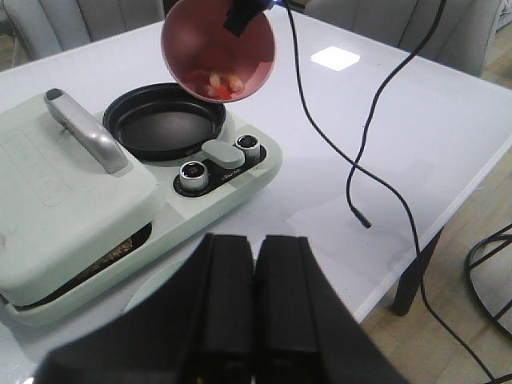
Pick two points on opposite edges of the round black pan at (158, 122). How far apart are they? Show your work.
Physical span ≈ 16.2 cm
Opposite edges: (103, 122), (223, 122)
Span in the image = 223 − 103 = 120 px
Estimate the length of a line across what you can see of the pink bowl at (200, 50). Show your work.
Physical span ≈ 13.1 cm
Opposite edges: (162, 51), (274, 51)
Span in the image = 274 − 162 = 112 px
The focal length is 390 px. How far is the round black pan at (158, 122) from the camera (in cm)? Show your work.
Depth = focal length × physical span / span in the image = 390 × 16.2 / 120 = 52.6 cm
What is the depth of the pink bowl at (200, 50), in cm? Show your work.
Depth = focal length × physical span / span in the image = 390 × 13.1 / 112 = 45.6 cm
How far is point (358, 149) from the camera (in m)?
0.619
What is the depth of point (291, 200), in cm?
53.7
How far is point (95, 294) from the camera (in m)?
0.391
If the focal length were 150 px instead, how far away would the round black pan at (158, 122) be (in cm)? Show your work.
Depth = focal length × physical span / span in the image = 150 × 16.2 / 120 = 20.2 cm
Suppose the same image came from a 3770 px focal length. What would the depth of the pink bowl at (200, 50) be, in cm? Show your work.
Depth = focal length × physical span / span in the image = 3770 × 13.1 / 112 = 441.0 cm
